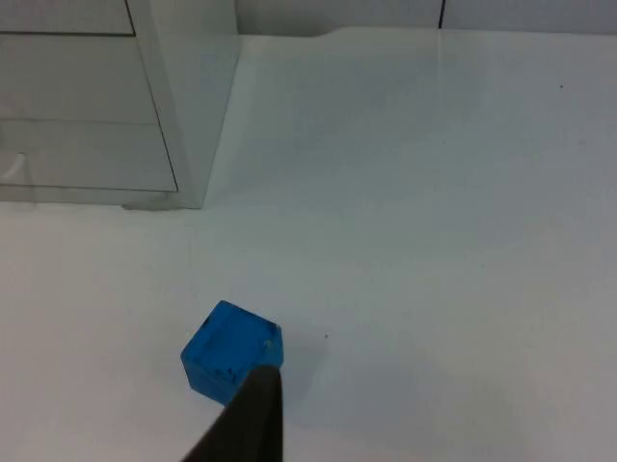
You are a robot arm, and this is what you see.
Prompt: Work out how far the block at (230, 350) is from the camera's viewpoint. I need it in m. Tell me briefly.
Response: The block at (230, 350) lies at roughly 0.380 m from the camera.

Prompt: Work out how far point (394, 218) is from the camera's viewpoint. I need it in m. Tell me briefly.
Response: Point (394, 218) sits 0.516 m from the camera.

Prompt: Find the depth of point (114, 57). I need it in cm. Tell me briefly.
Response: Point (114, 57) sits 41.0 cm from the camera.

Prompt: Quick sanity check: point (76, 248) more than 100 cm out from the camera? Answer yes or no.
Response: No.

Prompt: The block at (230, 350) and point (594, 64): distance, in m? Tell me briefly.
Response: The vector from the block at (230, 350) to point (594, 64) has a length of 0.534 m.

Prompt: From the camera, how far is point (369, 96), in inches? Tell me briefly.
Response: In this image, the depth of point (369, 96) is roughly 24.8 in.

